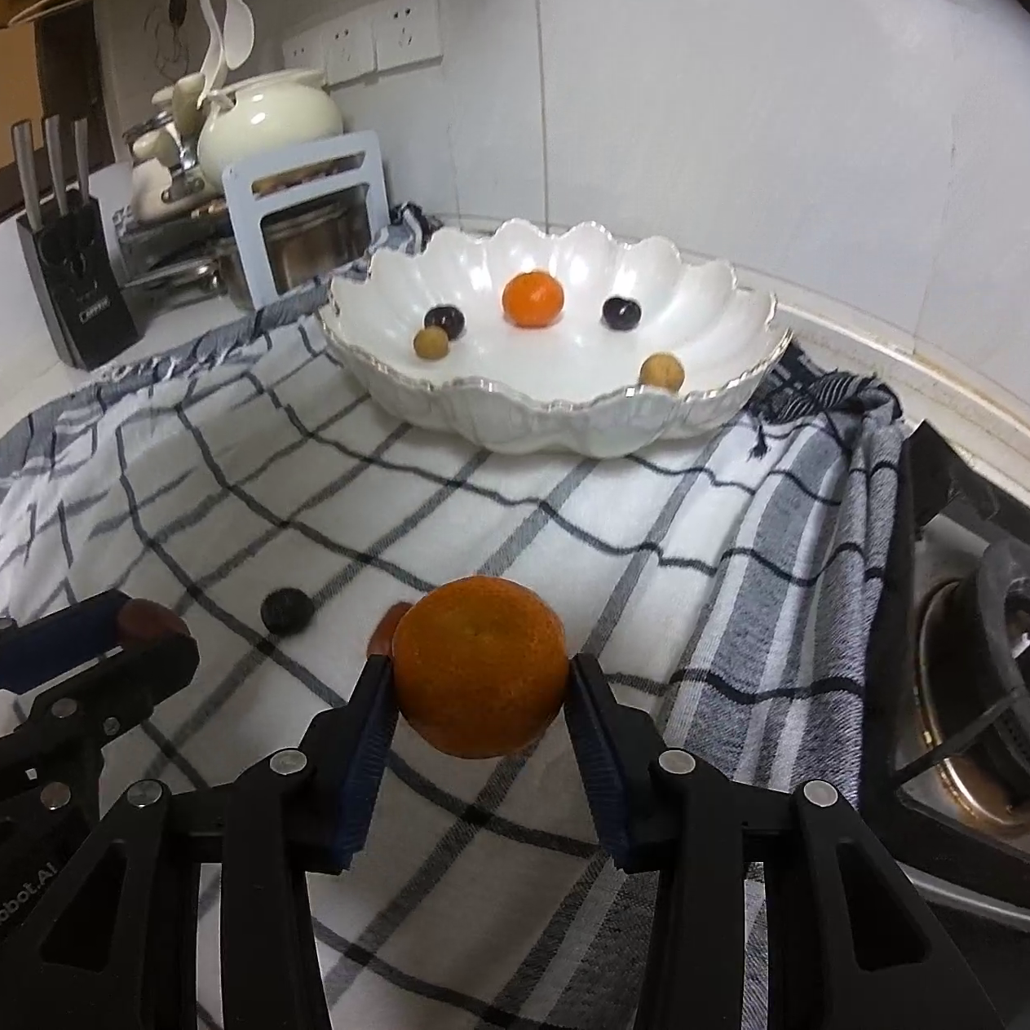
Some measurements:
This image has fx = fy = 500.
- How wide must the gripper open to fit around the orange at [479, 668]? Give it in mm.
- 42 mm
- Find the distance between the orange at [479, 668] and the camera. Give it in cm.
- Estimated at 10.3 cm.
